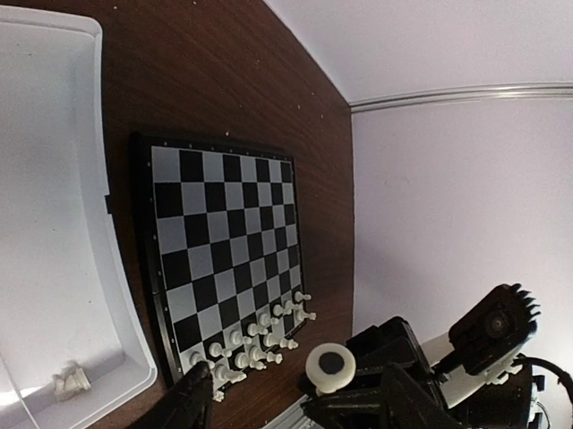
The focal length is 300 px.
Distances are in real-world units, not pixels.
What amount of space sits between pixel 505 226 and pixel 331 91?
0.568 meters

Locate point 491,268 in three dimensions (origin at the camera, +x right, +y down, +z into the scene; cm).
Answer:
(50.9, 11.7, 65.9)

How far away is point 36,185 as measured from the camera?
15.7cm

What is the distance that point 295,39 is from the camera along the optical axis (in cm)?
53.5

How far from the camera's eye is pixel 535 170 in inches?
24.48

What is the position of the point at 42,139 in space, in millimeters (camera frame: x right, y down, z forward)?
(-182, -60, 159)

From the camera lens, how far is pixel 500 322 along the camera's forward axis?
131 millimetres

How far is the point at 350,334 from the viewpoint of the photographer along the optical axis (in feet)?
2.473

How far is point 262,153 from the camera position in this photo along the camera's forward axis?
39.3cm

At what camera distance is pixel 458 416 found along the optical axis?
0.184 metres

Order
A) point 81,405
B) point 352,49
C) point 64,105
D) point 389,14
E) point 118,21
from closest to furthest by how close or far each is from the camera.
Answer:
point 81,405, point 64,105, point 118,21, point 389,14, point 352,49

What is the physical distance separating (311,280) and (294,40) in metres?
0.471

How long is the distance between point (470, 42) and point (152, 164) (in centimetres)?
69.7

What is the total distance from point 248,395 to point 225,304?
0.509 feet

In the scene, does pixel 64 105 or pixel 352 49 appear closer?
pixel 64 105

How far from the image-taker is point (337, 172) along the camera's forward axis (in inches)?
27.29

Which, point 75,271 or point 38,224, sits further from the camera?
point 75,271

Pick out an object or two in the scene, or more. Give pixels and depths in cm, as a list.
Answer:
- tray [55,223]: 17.1 cm
